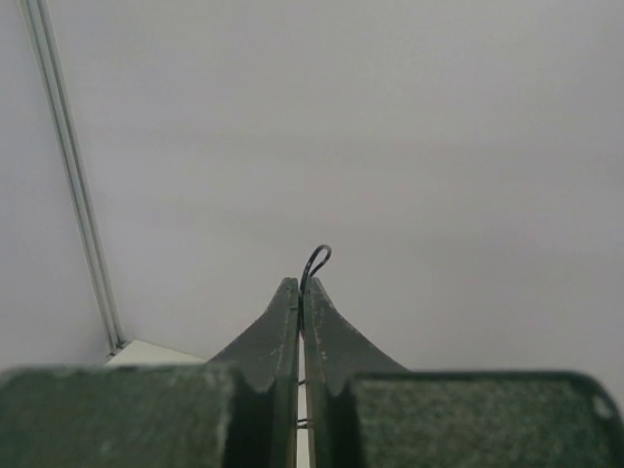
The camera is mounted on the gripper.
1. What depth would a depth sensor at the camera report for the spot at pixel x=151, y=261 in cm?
About 100.5 cm
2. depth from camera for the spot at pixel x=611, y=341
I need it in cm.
About 68.6 cm
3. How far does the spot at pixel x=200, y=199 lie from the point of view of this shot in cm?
About 88.4 cm
